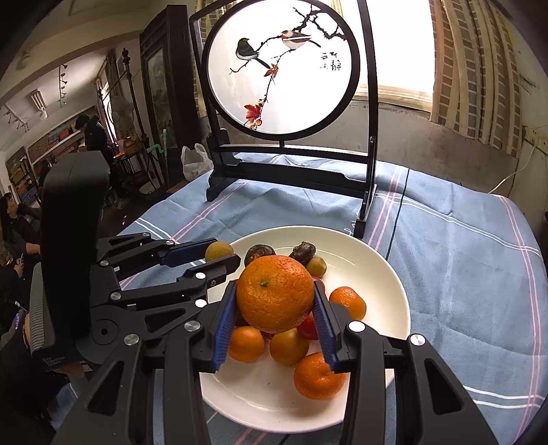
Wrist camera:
Depth to the red tomato near 307,328, please. Measure in m.
~0.168m
Pick the farther one: the big orange near 274,292 or the white plate near 257,394.
the white plate
Planning a pinch grasp on the big orange near 274,292: how wide is it, in m?
~0.040m
